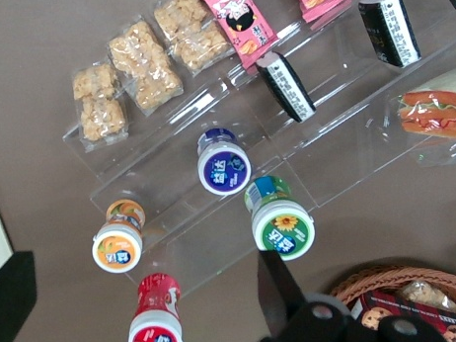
Query: Which horizontal side of the green gum does the robot's hand occupy in the photo?
a: left b: right
Result: a: left
Query: From the viewpoint of the camera, is the red-lidded bottle to the right or left of the green gum?
a: right b: left
Result: b: left
Query: If the green gum were slid to the red-lidded bottle, which way would it move in the image, down or up?
a: down b: up
Result: a: down
